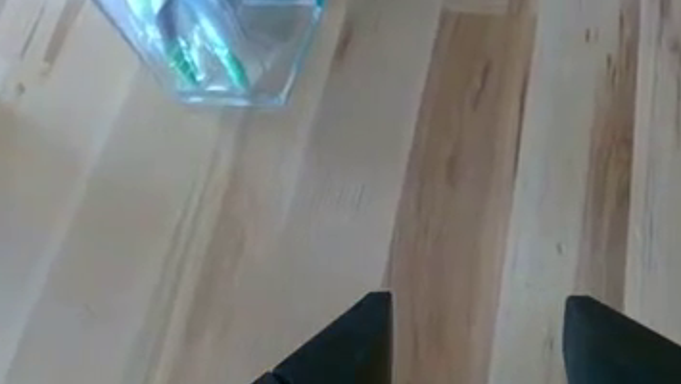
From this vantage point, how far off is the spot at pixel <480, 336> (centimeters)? Approx. 21.6 centimeters.
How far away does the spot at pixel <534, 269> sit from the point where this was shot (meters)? Approx. 0.223 meters.
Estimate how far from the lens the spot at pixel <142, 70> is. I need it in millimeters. Approx. 307 millimeters.
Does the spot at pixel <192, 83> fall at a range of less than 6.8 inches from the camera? No.
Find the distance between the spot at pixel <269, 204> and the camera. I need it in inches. Approx. 10.2 inches.
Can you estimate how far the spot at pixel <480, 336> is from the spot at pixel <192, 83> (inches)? Approx. 6.3 inches.
